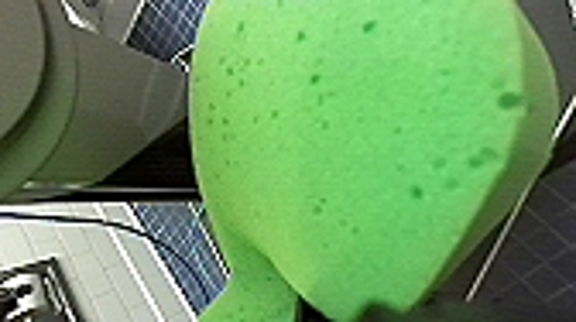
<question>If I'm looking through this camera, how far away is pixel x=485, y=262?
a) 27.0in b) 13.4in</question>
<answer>b) 13.4in</answer>
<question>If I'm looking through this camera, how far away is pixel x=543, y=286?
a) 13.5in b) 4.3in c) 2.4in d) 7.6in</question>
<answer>a) 13.5in</answer>
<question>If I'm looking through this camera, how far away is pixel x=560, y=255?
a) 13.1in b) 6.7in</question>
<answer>a) 13.1in</answer>
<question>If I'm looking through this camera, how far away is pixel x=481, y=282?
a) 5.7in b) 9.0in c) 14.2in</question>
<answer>c) 14.2in</answer>
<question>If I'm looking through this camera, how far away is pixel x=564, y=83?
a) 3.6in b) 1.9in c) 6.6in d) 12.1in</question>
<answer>d) 12.1in</answer>
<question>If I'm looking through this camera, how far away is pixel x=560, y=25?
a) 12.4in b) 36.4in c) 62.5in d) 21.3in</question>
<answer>a) 12.4in</answer>
